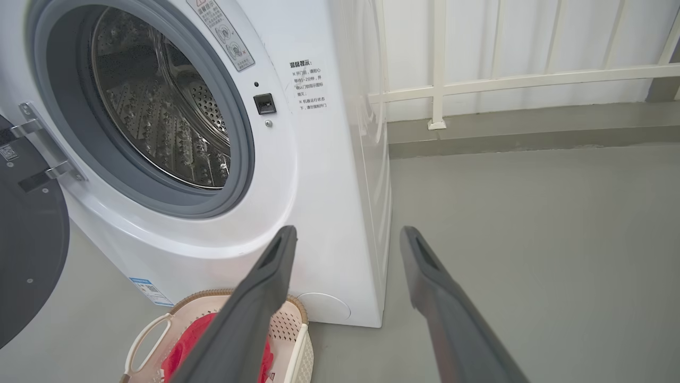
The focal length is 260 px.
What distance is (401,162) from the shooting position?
115.4 cm

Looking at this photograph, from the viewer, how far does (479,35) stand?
3.305 feet

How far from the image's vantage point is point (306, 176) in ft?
1.085

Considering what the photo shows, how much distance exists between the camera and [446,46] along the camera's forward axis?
105.1cm

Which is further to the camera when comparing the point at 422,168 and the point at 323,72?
the point at 422,168

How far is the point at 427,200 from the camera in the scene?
884 millimetres

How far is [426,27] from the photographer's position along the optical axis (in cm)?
102.9

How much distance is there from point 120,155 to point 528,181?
1119 millimetres

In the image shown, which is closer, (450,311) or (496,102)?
(450,311)

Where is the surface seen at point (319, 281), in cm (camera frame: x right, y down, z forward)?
(-3.6, 12.5, 46.5)

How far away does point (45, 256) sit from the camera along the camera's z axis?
0.420 m

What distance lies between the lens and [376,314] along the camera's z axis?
498mm

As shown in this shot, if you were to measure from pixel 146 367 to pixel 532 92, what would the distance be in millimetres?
1643

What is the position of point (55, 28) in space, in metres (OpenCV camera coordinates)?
(-0.348, -0.225, 0.294)

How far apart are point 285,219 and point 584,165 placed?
1.076 m

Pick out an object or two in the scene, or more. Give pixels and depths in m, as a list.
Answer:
- white railing [504,80]: 1.034 m
- cream basket [289,324]: 0.506 m
- white washing machine [329,176]: 0.324 m

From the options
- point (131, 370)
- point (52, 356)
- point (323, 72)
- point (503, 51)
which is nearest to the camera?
point (323, 72)

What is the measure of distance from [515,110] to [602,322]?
1057 mm
